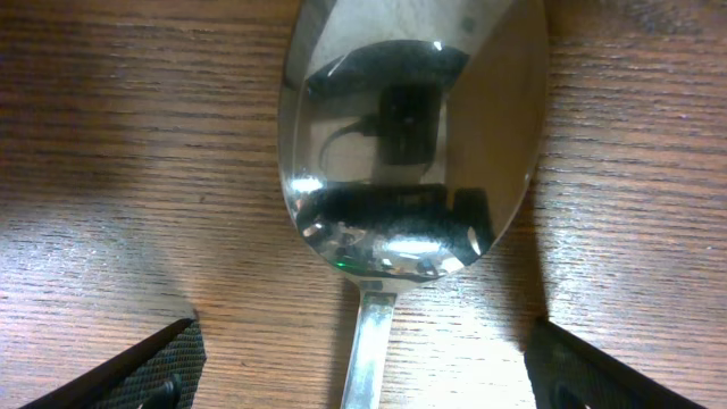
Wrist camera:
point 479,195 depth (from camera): 0.066 meters
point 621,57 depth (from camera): 0.065 meters
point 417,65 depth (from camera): 0.060 meters
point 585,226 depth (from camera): 0.081 meters
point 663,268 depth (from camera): 0.085 meters
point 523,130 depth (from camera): 0.064 meters
